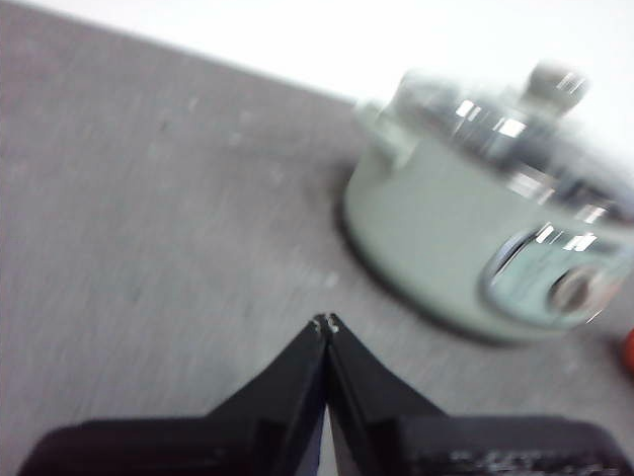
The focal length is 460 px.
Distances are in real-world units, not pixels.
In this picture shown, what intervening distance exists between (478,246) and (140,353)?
0.23 meters

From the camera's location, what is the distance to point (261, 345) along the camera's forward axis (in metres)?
0.30

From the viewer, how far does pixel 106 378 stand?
0.816 feet

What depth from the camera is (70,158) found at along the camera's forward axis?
39.8 cm

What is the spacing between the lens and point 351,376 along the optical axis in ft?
0.31

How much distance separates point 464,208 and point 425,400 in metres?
0.26

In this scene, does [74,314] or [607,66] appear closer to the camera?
[74,314]

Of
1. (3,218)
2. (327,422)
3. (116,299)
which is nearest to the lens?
(327,422)

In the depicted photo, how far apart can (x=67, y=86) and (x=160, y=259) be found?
0.29 metres

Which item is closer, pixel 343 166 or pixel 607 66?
pixel 343 166

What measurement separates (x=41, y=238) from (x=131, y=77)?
0.34m

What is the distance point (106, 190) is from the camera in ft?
1.24

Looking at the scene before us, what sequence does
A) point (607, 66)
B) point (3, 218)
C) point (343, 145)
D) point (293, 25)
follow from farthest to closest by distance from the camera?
1. point (607, 66)
2. point (293, 25)
3. point (343, 145)
4. point (3, 218)

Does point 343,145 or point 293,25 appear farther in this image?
point 293,25

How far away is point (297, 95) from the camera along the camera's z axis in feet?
2.46

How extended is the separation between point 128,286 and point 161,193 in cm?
12.0

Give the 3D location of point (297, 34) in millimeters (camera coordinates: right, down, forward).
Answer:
(-32, -327, 741)

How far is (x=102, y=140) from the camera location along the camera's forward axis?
441mm

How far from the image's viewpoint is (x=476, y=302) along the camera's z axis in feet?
1.11

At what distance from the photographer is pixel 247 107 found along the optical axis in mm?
638

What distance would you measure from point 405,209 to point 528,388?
16.6 centimetres

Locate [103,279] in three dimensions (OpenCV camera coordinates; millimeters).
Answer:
(-138, 27, 302)

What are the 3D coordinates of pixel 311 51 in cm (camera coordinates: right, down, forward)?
(-0.9, -31.0, 76.3)
